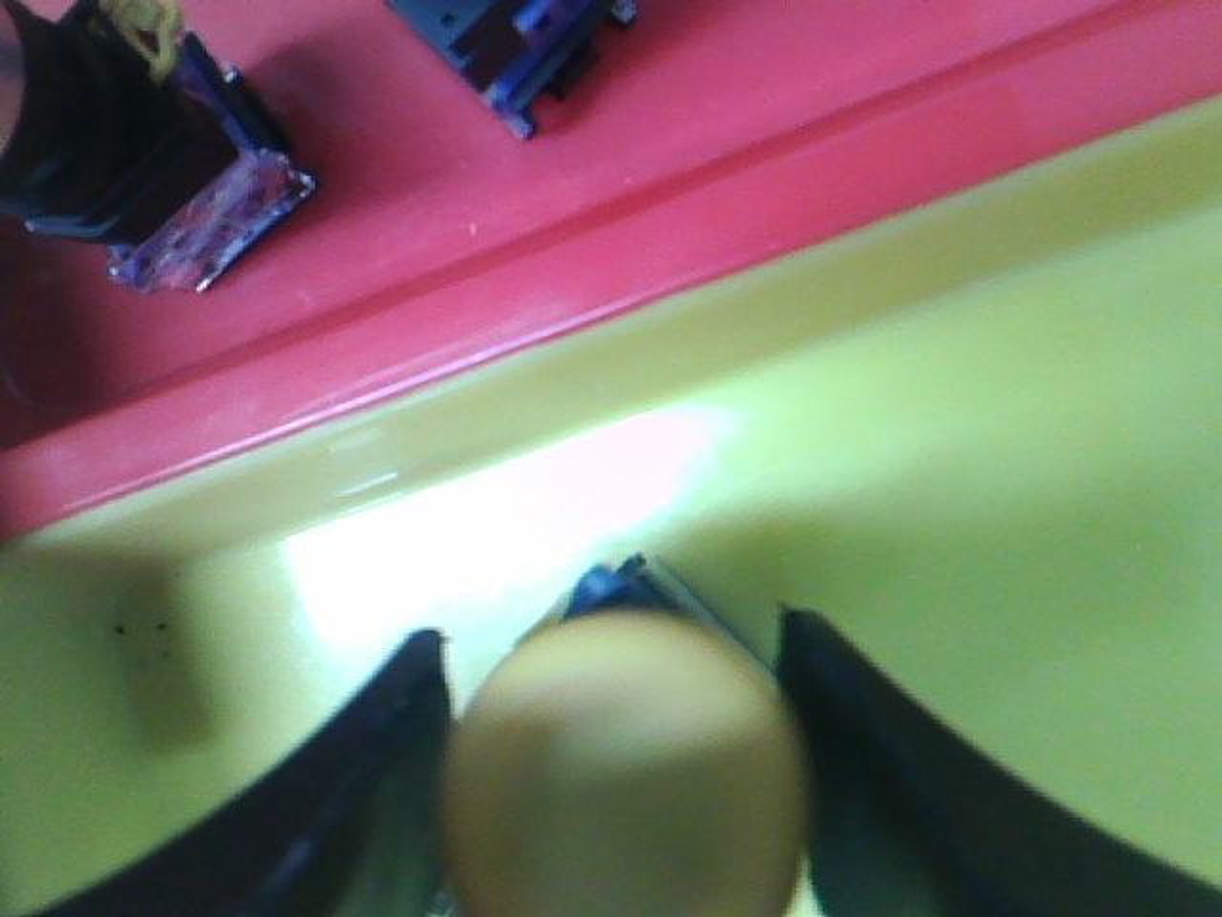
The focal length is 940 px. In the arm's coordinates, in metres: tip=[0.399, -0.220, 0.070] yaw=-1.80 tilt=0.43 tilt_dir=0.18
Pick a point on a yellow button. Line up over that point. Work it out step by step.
Yellow button: pixel (625, 774)
Spot straight below the gripper: (629, 694)
Error right in the image ≈ 0.003 m
Error up in the image ≈ -0.001 m
Image right, in the arm's axes = (cos(yaw), sin(yaw)) = (cos(-1.80), sin(-1.80)) = (-0.227, -0.974)
Image up, in the arm's axes = (-sin(yaw), cos(yaw)) = (0.974, -0.227)
Move = error right × image right + error up × image up = 0.003 × (-0.227, -0.974) + (-0.001) × (0.974, -0.227) = (-0.002, -0.003) m
Target = tip + move = (0.399, -0.220) + (-0.002, -0.003) = (0.397, -0.223) m
Length of the move = √((-0.002)² + (-0.003)²) = 0.004 m
Lined up already (within 0.02 m)? 0.004 < 0.02, so yes
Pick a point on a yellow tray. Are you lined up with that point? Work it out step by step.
Yellow tray: pixel (993, 497)
Spot straight below the gripper: (629, 694)
Error right in the image ≈ 0.053 m
Error up in the image ≈ 0.022 m
Image right, in the arm's axes = (cos(yaw), sin(yaw)) = (cos(-1.80), sin(-1.80)) = (-0.227, -0.974)
Image up, in the arm's axes = (-sin(yaw), cos(yaw)) = (0.974, -0.227)
Move = error right × image right + error up × image up = 0.053 × (-0.227, -0.974) + 0.022 × (0.974, -0.227) = (0.009, -0.057) m
Target = tip + move = (0.399, -0.220) + (0.009, -0.057) = (0.408, -0.277) m
Length of the move = √(0.009² + (-0.057)²) = 0.058 m
Lined up (within 0.02 m)? 0.058 ≥ 0.02, so no
